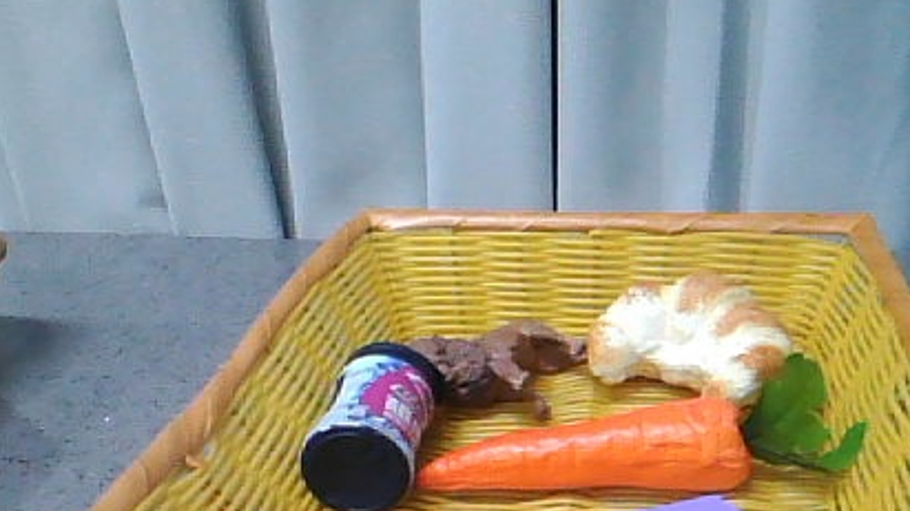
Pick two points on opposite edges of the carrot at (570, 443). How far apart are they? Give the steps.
Actual size ≈ 11.4 cm
Edge pixels: (474, 443), (745, 443)
Size in pixels = 745 - 474 = 271 px
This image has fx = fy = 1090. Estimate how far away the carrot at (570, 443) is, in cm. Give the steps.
Depth = focal length × actual size / size in pixels = 1090 × 11.4 / 271 = 45.9 cm
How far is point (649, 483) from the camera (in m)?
0.457
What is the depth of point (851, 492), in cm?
43.9
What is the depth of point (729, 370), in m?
0.490
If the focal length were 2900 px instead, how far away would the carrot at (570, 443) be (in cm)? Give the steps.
Depth = focal length × actual size / size in pixels = 2900 × 11.4 / 271 = 122.0 cm
